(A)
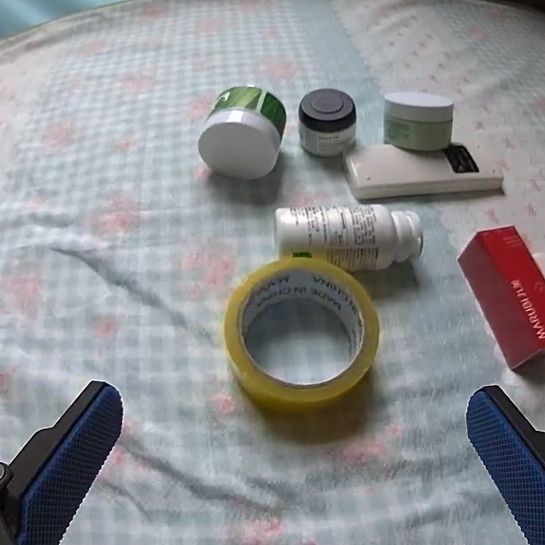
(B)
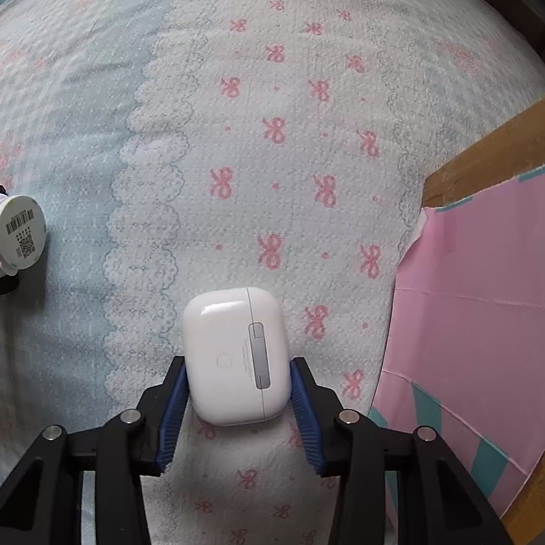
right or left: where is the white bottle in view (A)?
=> right
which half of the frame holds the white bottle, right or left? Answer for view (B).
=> left
